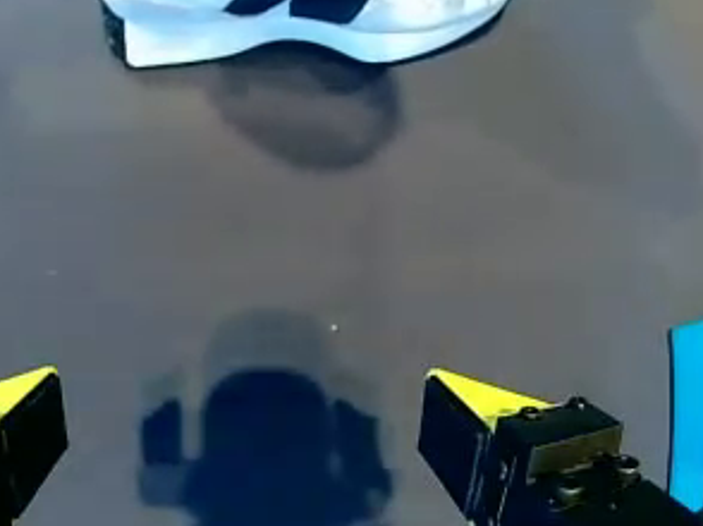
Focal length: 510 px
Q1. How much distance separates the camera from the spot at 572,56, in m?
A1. 0.34 meters

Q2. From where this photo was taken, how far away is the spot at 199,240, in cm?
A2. 28 centimeters

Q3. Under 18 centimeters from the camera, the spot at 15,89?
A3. Nope

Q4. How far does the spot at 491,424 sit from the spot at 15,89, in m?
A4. 0.34 meters

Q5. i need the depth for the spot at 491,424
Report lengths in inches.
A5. 4 inches

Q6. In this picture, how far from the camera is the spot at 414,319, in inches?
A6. 11 inches

